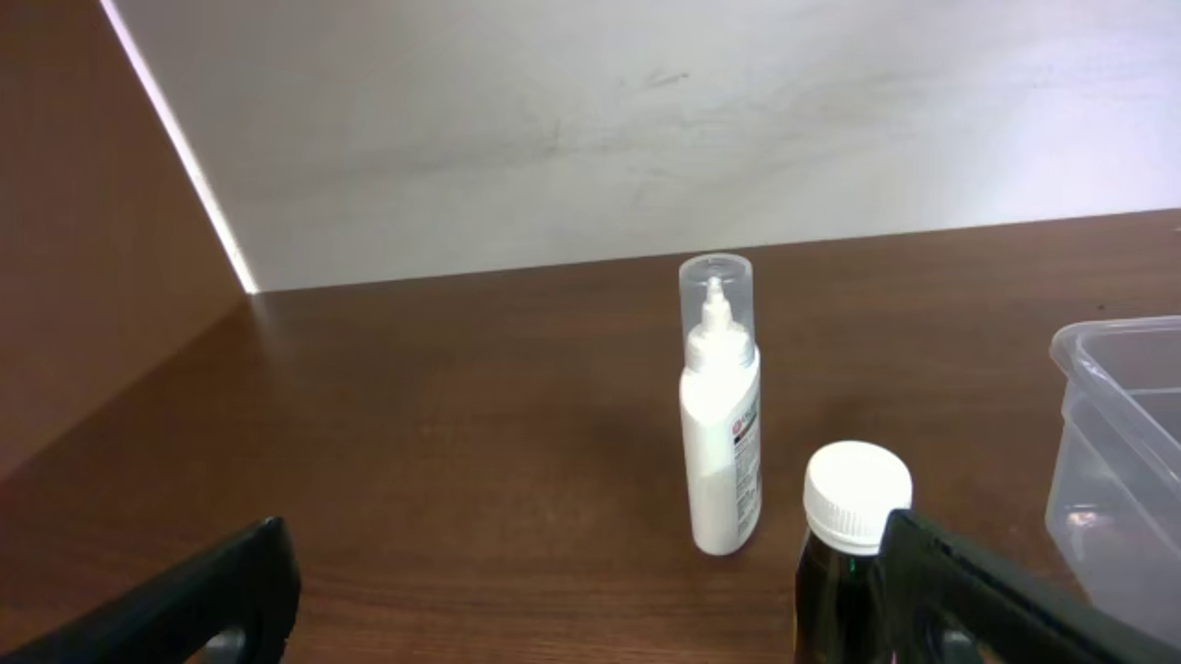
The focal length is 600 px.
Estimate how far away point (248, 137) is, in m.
0.648
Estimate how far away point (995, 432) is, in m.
0.336
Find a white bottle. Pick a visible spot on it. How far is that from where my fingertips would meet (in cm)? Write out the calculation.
Where the fingertips would meet: pixel (585, 545), depth: about 9.5 cm
White bottle: pixel (720, 377), depth: about 24.5 cm
Forward = object depth - fingertip depth = 24.5 - 9.5 = 15.0 cm
Right of the fingertips: about 5.4 cm
Down from the fingertips: about -1.6 cm
Total distance = sqrt(forward^2 + right^2 + down^2) = sqrt(15.0^2 + 5.4^2 + (-1.6)^2) = 16.0 cm
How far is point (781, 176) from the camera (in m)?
0.583
